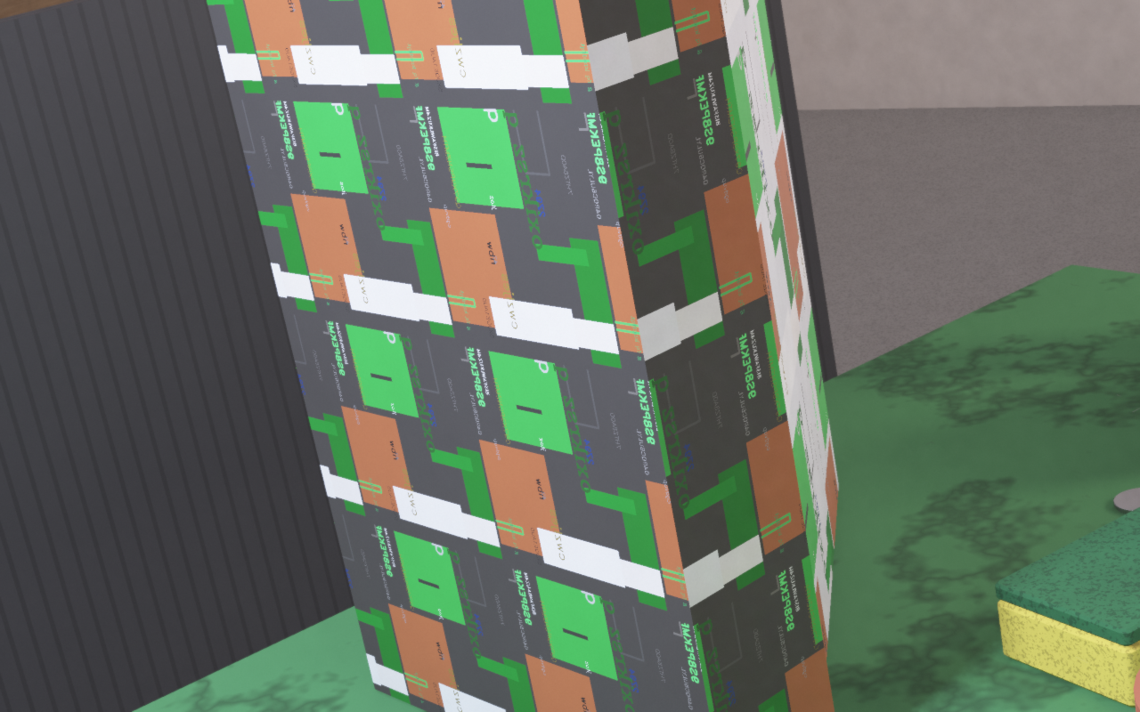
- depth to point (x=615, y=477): 55.9 cm
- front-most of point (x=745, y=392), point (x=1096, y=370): point (x=745, y=392)
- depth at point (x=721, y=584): 56.2 cm
